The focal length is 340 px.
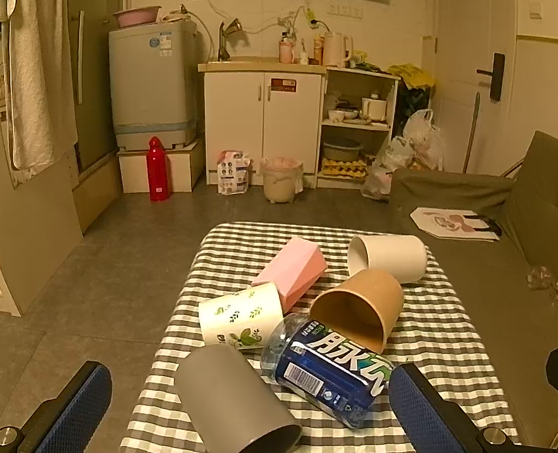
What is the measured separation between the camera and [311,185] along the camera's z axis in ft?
7.21

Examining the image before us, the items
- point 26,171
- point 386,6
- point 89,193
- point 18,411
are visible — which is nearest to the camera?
point 18,411

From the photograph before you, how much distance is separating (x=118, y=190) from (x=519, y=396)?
7.273ft

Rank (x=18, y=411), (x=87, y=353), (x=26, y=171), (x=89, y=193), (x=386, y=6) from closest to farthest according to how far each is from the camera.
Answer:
(x=18, y=411) < (x=87, y=353) < (x=26, y=171) < (x=89, y=193) < (x=386, y=6)

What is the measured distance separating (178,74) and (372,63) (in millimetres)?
1367

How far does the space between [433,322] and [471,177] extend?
1.08 metres

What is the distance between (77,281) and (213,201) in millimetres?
947

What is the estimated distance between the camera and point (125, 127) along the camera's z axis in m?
1.85

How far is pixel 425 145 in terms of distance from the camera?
2.00m

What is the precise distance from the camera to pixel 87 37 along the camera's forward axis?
4.573 ft

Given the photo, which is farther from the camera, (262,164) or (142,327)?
(262,164)

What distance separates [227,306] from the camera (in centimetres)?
31.9

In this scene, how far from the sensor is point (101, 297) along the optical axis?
44.04 inches

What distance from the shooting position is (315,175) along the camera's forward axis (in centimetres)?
216.3

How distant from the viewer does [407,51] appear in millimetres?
2129

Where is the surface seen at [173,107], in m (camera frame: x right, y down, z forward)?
(-0.602, -0.719, 1.822)

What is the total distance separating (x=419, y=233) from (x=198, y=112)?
1618 mm

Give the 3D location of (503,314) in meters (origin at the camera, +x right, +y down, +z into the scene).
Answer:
(0.600, 0.207, 0.718)

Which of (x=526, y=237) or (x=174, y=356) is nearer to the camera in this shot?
(x=174, y=356)

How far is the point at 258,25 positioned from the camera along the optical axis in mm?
2051

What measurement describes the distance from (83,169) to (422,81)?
85.03 inches

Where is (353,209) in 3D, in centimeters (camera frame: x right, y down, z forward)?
(44.5, -10.7, 195.6)

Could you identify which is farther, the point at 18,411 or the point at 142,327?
the point at 142,327
